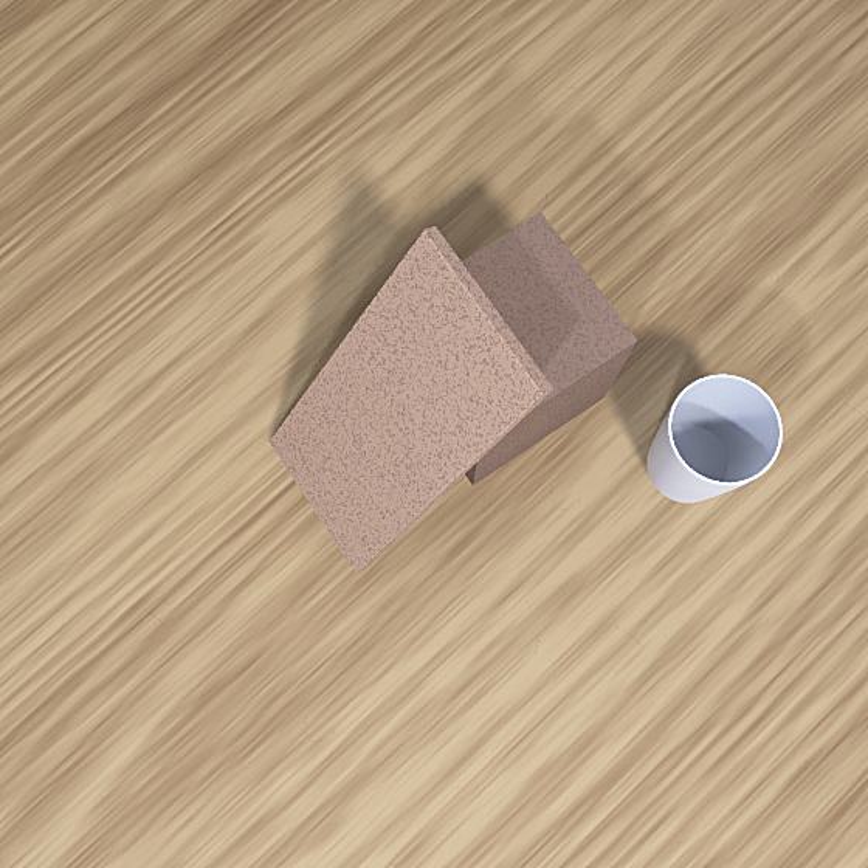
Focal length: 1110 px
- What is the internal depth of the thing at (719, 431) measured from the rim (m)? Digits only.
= 0.070
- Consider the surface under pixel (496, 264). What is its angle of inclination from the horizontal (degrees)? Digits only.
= 0
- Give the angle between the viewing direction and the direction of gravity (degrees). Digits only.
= 13
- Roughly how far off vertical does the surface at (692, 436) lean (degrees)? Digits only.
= 90
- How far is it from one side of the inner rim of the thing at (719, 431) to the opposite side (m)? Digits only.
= 0.046
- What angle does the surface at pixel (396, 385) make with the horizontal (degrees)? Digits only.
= 55
